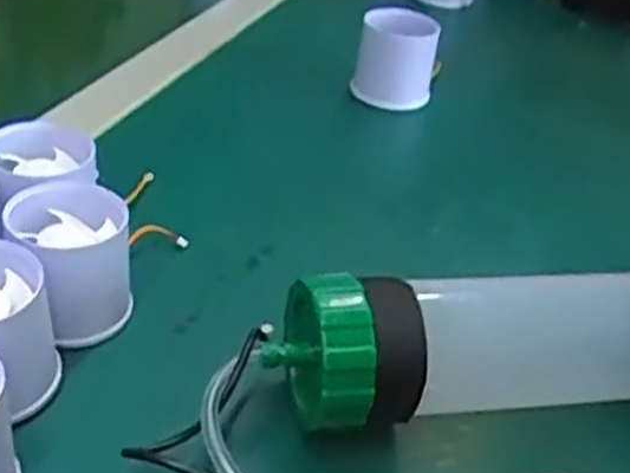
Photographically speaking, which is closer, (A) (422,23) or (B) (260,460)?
(B) (260,460)

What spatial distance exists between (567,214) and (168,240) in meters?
0.60

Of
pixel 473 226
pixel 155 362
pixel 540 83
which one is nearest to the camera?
pixel 155 362

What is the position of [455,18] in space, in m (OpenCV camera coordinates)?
(0.126, -0.196, 0.823)

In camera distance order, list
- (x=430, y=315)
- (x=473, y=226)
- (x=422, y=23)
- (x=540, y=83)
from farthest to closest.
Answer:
(x=473, y=226), (x=540, y=83), (x=422, y=23), (x=430, y=315)

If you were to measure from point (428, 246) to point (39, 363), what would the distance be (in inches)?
28.35

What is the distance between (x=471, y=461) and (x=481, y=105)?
1.838 ft

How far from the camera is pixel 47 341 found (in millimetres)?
362

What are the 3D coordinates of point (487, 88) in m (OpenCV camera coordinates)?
(0.160, -0.137, 0.848)

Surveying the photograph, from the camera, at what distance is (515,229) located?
0.99m

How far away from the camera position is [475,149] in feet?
3.02

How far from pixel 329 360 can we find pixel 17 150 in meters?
0.21

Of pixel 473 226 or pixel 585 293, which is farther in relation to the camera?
pixel 473 226

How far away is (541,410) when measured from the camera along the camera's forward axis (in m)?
0.38

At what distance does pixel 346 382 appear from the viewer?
0.33 meters

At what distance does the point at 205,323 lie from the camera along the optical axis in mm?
412

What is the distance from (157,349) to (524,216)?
65.1 centimetres

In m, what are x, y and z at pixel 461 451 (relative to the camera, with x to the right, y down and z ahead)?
(0.058, 0.086, 0.363)

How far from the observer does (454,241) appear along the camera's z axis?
3.435 ft

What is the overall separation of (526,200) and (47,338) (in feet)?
2.25

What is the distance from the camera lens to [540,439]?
374 mm

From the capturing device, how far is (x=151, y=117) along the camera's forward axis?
51.3 cm
